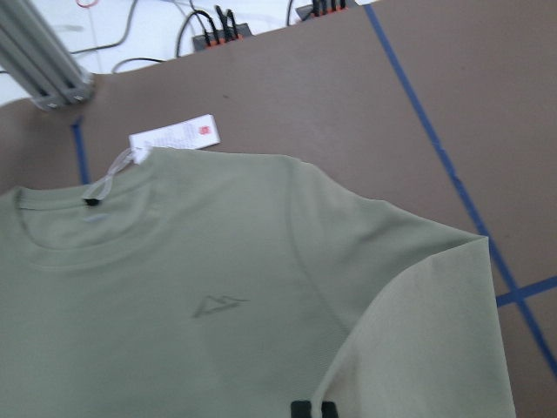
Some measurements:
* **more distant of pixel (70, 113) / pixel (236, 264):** Pixel (70, 113)
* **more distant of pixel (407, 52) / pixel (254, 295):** Pixel (407, 52)
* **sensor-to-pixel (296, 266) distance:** 41.7 cm
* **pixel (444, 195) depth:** 43.8 cm
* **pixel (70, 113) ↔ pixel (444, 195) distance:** 45.3 cm
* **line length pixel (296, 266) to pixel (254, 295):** 5.2 cm
